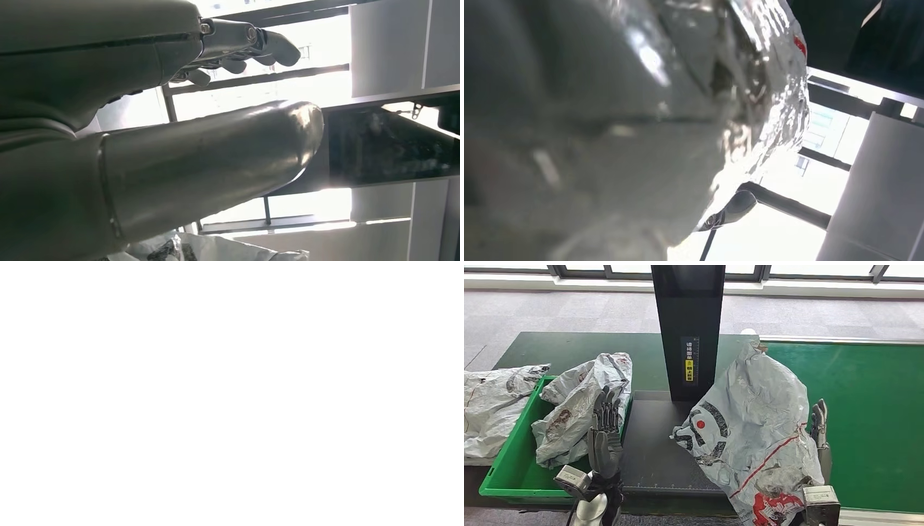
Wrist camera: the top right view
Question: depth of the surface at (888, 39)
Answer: The camera is 30.4 cm from the surface at (888, 39).

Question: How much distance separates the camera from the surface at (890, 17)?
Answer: That's 30.0 cm.

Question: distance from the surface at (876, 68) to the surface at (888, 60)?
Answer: Somewhere around 1.5 cm.

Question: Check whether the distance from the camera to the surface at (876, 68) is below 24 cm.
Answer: Nope

